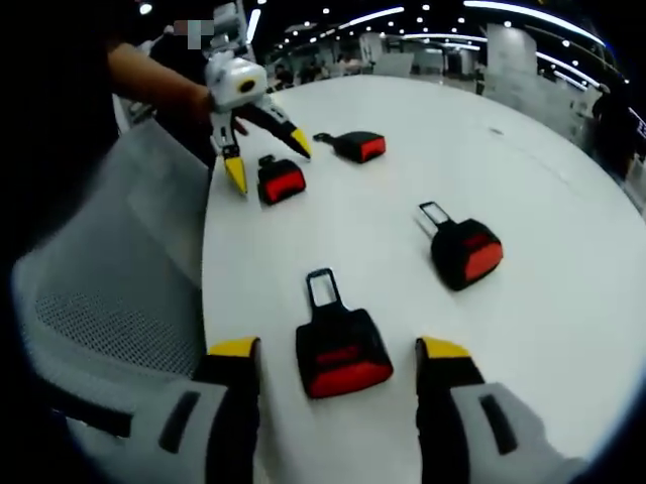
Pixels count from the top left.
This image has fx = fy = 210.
What distance is the point at x=209, y=317 from the camera at? Use centimetres. No need to be exact. Format: JSON

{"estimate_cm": 16}

What is the Euclidean distance between the point at x=334, y=368 and the point at x=418, y=320? Use centimetres. No need to be exact. Format: JSON

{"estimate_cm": 7}

How far is it from the point at x=207, y=230 over to the point at x=341, y=357? Use centimetres. No need to be exact. Format: JSON

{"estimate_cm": 22}

